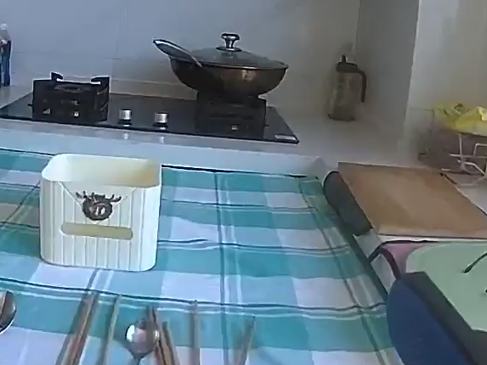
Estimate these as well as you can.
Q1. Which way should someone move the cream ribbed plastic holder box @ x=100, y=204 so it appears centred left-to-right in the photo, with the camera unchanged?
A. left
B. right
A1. B. right

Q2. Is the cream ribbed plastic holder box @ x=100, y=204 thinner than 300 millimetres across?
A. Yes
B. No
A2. A. Yes

